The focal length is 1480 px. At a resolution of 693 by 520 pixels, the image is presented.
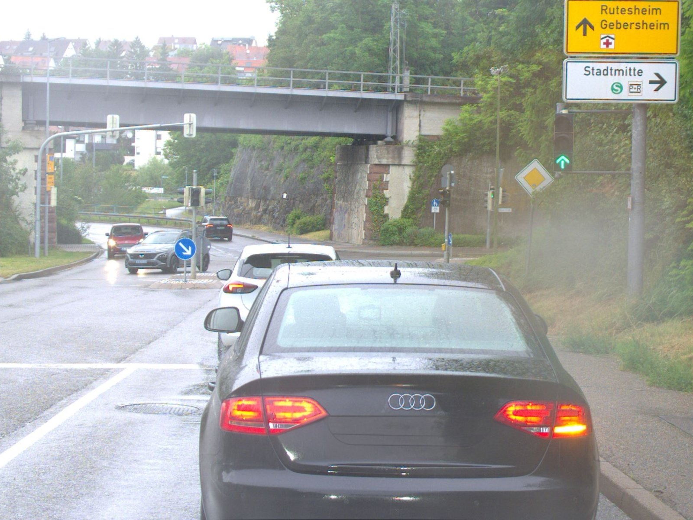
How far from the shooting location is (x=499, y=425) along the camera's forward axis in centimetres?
587

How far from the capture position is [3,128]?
66620mm

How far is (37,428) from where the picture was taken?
11509 mm

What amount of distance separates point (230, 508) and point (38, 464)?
168 inches

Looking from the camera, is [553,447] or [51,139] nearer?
[553,447]

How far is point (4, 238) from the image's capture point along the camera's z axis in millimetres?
64733

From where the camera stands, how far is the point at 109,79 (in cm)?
7607

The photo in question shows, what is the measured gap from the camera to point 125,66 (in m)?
76.4

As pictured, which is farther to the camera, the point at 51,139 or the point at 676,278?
the point at 51,139

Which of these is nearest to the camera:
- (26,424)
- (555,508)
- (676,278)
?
(555,508)

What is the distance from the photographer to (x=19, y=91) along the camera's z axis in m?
75.4

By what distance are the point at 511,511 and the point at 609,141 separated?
74.2 feet

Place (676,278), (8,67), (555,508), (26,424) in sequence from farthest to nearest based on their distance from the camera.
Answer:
1. (8,67)
2. (676,278)
3. (26,424)
4. (555,508)

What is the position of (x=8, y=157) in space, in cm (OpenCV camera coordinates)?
(-1513, -456, 6620)

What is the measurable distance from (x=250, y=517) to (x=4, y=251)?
169ft

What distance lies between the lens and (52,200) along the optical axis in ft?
213

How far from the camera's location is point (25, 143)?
6581 cm

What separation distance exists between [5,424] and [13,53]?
65.7 meters

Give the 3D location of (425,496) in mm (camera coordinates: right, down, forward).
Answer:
(308, 913, 5771)

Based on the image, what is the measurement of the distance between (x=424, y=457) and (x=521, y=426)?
0.41m

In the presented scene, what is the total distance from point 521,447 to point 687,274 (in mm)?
14878

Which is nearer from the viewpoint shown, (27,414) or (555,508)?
(555,508)

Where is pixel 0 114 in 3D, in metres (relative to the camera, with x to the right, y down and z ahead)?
(-17.59, -7.33, 75.26)
